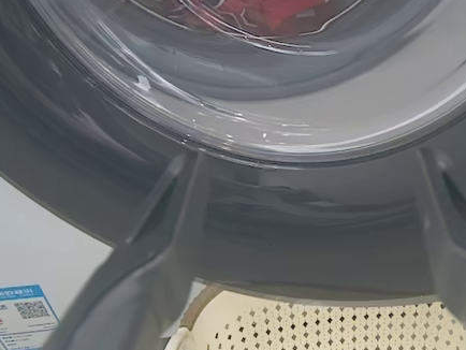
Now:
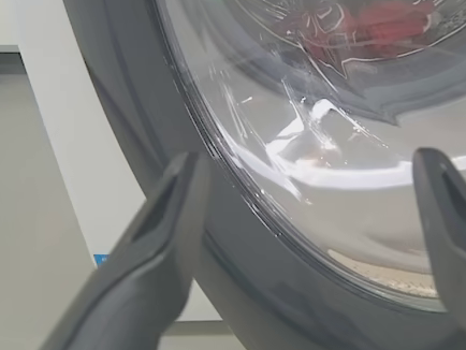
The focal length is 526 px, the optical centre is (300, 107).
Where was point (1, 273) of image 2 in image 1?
out of view
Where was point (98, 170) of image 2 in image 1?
out of view
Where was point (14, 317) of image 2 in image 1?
out of view
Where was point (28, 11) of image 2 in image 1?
out of view
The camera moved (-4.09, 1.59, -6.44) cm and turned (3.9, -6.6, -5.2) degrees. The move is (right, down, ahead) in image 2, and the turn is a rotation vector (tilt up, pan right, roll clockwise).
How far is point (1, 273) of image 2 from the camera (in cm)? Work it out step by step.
In image 1: out of view, so can't triangulate
Estimated depth: about 67.4 cm
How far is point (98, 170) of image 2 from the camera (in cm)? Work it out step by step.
In image 1: out of view, so can't triangulate
Estimated depth: about 49.2 cm
